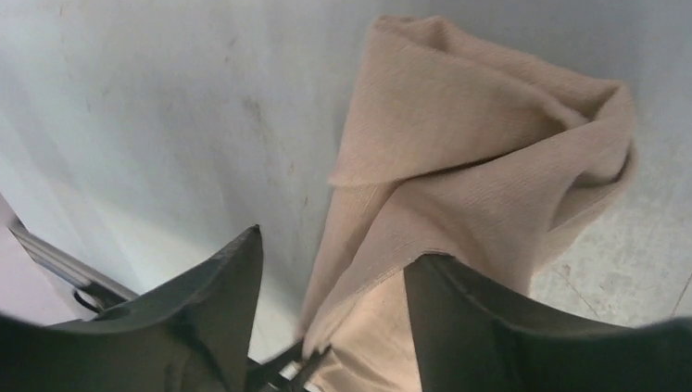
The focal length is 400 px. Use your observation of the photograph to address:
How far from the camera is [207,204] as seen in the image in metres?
0.255

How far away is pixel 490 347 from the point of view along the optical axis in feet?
0.221

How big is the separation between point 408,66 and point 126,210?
0.297 m

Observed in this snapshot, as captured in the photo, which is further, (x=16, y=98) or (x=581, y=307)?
(x=16, y=98)

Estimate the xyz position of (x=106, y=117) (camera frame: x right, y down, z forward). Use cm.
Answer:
(-15.9, -5.2, 25.8)

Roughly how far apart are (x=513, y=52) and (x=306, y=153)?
3.85 inches

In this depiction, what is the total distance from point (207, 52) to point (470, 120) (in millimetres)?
122

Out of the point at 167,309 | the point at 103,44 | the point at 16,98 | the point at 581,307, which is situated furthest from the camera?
the point at 16,98

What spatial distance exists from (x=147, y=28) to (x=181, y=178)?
9.6 centimetres

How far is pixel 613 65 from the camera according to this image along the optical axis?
4.14 inches

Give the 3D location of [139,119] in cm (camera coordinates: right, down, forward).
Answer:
(-12.6, -4.7, 23.8)

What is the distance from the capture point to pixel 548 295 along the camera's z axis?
0.159 m

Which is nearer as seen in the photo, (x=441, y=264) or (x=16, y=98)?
(x=441, y=264)

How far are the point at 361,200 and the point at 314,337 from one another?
4.08 inches

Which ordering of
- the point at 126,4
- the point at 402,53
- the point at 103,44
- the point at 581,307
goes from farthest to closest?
the point at 103,44, the point at 126,4, the point at 581,307, the point at 402,53

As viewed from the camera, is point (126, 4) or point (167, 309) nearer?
point (167, 309)

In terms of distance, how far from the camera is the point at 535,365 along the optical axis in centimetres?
5.3

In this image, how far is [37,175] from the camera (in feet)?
1.313

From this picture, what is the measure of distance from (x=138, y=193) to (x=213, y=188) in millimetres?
96

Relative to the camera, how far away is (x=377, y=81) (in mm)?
127

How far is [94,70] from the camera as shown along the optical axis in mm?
234

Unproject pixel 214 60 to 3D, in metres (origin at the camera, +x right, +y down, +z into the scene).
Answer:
(-0.060, -0.061, 0.178)

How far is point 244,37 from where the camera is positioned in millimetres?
162
